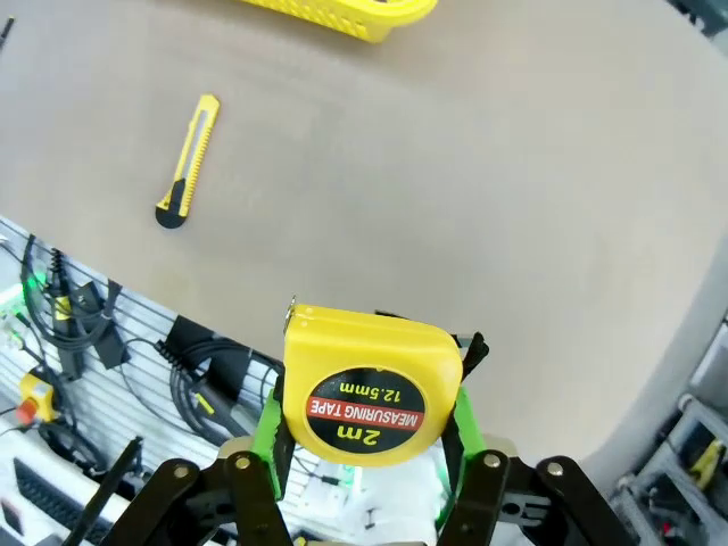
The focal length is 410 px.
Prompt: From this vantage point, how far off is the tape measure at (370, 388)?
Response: 0.116m

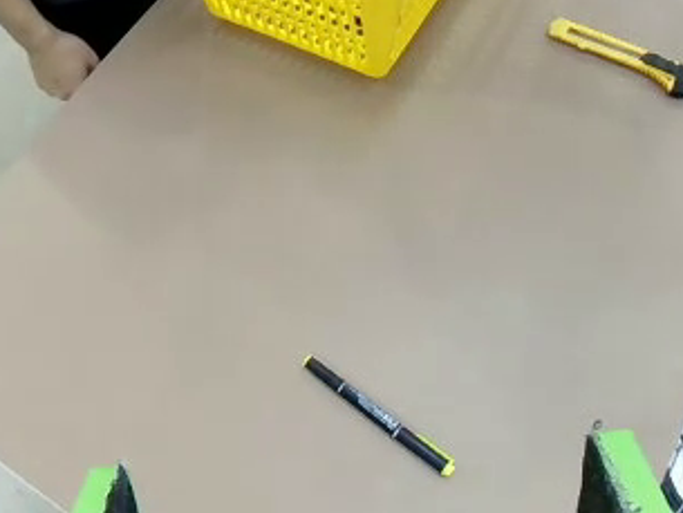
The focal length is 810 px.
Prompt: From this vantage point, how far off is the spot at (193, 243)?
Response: 0.643m

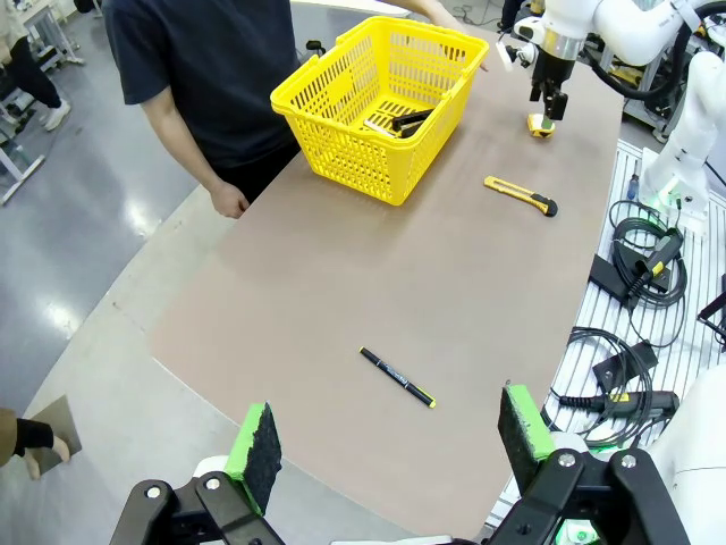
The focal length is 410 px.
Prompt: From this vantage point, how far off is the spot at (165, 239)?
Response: 1.837m

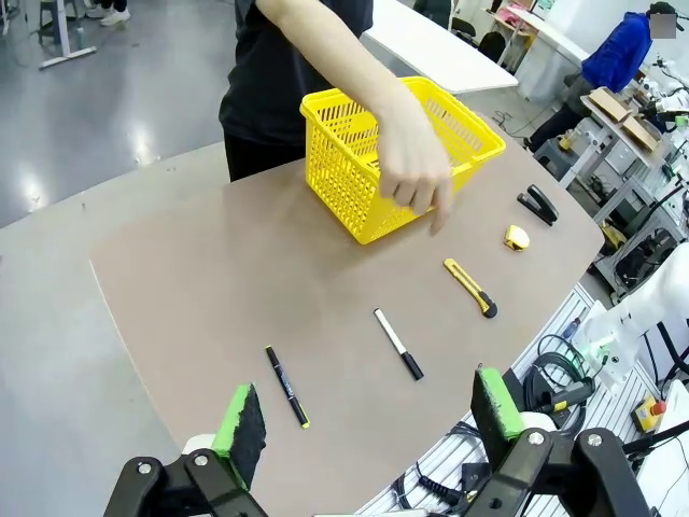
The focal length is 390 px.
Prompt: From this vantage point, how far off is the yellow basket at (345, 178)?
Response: 0.632m

